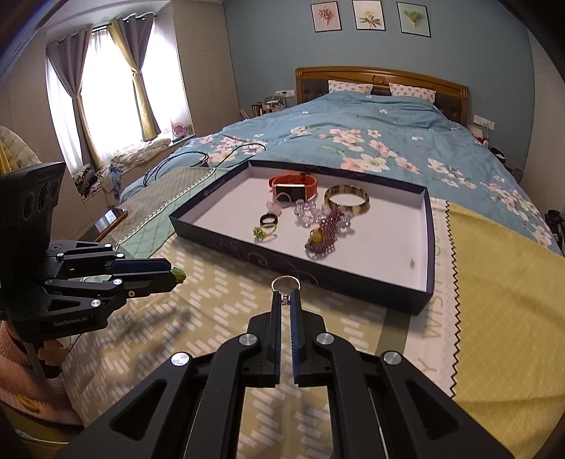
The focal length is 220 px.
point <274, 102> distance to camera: 218.2 cm.
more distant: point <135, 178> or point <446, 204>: Point <135, 178>.
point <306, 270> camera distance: 18.2 cm.
